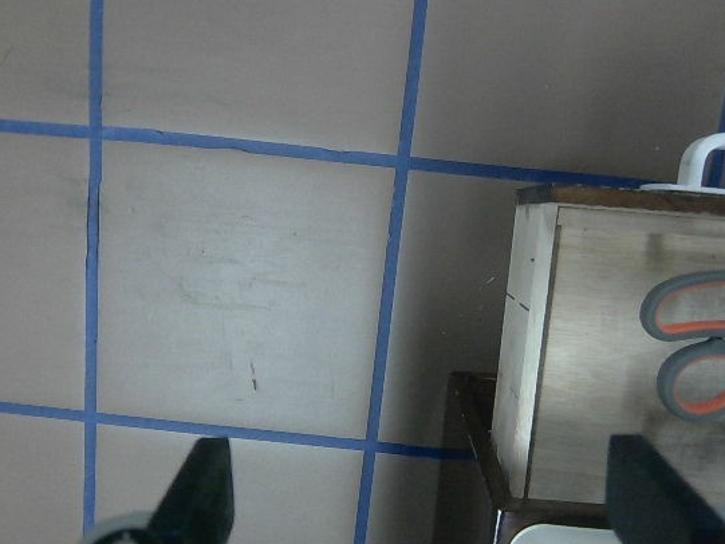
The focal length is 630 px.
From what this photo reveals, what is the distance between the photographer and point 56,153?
49.5 cm

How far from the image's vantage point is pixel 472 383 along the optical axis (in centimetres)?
49.3

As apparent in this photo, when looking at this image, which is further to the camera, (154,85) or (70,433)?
(70,433)

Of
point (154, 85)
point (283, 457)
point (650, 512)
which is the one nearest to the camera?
point (650, 512)

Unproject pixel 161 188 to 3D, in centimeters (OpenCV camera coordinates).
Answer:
(-15.8, -6.6, 49.7)

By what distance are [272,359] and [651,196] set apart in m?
0.323

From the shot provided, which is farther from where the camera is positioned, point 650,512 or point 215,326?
point 215,326

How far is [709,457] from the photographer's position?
0.379 metres

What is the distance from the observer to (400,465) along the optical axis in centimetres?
52.7

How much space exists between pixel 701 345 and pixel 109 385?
0.446m

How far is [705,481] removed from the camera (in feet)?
1.251

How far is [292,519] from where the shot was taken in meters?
0.539

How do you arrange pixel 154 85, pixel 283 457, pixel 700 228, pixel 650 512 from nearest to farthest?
pixel 650 512 < pixel 700 228 < pixel 154 85 < pixel 283 457

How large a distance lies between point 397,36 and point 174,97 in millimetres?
175

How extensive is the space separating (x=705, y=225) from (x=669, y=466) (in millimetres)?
289

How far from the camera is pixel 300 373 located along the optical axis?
0.517 meters

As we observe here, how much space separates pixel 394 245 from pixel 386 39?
0.508 feet

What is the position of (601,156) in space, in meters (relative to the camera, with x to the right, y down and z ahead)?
(0.183, -0.089, 0.479)

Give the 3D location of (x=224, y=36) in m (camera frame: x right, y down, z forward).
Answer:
(-0.103, -0.176, 0.476)

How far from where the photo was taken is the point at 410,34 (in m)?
0.470

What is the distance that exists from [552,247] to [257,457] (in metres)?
0.311

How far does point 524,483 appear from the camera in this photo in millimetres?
381
